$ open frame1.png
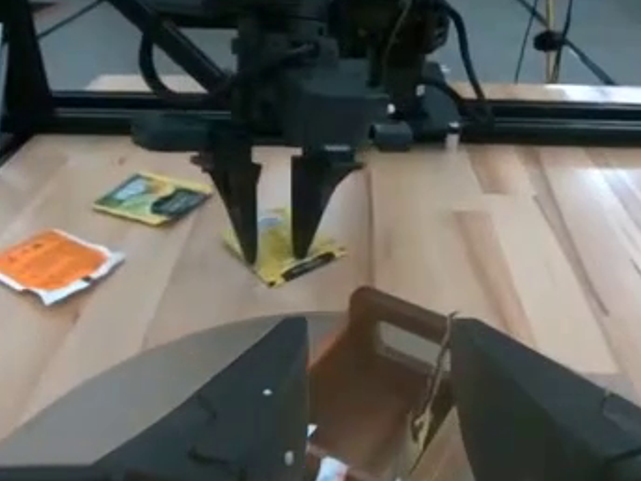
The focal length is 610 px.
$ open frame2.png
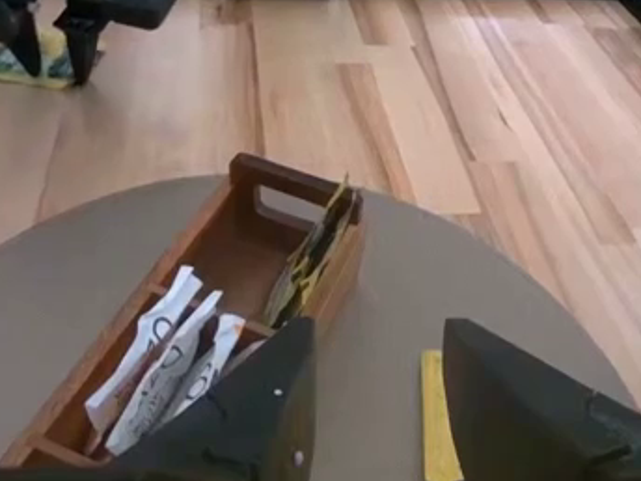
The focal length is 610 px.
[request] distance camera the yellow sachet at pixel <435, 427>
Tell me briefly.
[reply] The yellow sachet at pixel <435, 427> sits about 28.0 cm away.
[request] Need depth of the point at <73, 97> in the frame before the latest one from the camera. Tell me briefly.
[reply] 63.3 cm.
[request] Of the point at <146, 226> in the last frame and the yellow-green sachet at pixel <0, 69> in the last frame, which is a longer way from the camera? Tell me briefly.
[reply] The yellow-green sachet at pixel <0, 69> in the last frame is the more distant one.
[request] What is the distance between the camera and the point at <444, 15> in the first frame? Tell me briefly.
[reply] It's 53.9 cm away.
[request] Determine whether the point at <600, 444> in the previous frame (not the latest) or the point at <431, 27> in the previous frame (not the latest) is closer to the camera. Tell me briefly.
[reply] The closer one is the point at <600, 444> in the previous frame (not the latest).
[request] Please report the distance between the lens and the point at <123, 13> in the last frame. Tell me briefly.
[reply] That's 36.6 cm.
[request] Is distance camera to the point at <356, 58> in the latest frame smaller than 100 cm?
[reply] Yes.
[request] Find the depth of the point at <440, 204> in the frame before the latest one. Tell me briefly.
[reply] 49.2 cm.
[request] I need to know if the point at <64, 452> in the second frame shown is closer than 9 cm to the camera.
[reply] No.
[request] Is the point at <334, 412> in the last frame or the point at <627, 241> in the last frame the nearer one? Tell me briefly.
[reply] The point at <334, 412> in the last frame, I think.
